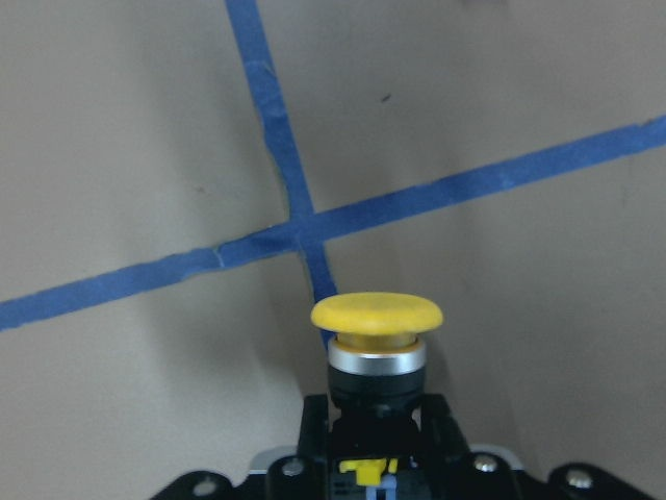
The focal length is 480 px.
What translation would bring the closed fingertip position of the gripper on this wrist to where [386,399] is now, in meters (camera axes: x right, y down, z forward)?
(0.002, -0.015, -0.021)

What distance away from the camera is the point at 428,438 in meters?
0.139

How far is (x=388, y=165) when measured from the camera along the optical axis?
6.66 inches

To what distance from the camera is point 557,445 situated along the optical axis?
179 mm

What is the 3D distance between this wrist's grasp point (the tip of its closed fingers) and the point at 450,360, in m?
0.037

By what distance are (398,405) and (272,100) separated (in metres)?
0.108

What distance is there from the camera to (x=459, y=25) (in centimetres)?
16.5

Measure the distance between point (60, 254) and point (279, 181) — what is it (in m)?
0.081

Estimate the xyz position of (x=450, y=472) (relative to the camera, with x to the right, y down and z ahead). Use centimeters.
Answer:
(2.7, 5.2, 11.4)

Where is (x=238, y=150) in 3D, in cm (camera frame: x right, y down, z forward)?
(-3.4, -3.5, 16.8)

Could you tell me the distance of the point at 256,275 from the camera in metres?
0.172

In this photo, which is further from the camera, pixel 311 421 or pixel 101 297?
pixel 101 297

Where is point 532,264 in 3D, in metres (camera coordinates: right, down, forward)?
(0.070, 0.004, 0.173)

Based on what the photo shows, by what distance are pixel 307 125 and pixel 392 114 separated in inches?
1.18

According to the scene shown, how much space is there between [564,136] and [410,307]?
0.084 m

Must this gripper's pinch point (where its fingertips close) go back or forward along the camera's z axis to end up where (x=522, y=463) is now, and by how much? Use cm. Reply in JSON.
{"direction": "forward", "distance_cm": 1.9}

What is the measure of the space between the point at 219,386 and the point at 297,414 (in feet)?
0.099

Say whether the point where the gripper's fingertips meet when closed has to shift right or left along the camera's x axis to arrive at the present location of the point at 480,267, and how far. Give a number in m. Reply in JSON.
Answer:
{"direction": "right", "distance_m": 0.039}

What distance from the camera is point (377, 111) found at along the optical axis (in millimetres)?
168

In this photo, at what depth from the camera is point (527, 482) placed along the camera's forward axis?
0.113 metres

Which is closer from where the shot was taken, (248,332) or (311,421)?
(311,421)

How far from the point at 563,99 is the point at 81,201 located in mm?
172

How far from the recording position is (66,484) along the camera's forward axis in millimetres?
177

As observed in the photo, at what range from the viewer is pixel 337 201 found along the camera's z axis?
0.170m
